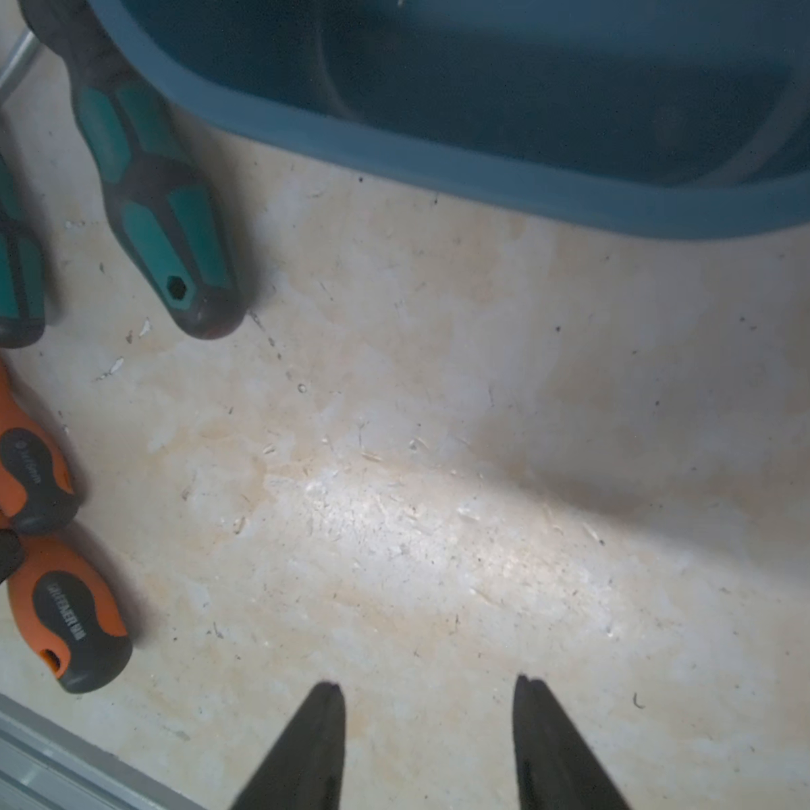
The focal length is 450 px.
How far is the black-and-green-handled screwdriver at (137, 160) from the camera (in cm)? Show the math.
Real size ≈ 2.4 cm
Edge pixels: (100, 176), (182, 142)
Size in the image = √((182 - 100)² + (176 - 142)²) = 89 px
Distance = focal length × real size / size in the image = 450 × 2.4 / 89 = 12.1 cm
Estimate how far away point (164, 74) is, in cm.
7.8
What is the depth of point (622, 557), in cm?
13.9
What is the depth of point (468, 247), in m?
0.134
